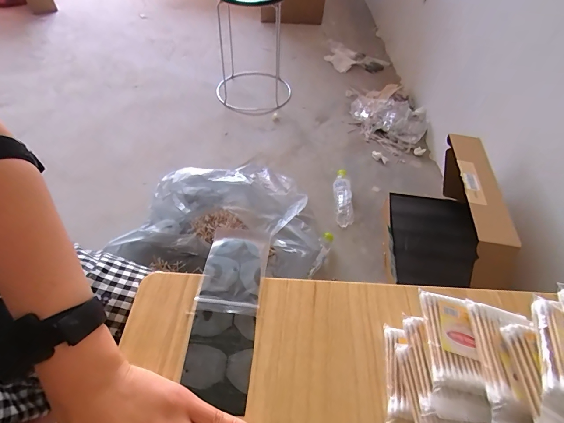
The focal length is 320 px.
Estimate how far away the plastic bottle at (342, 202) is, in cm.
111.5
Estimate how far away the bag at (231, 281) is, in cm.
35.5
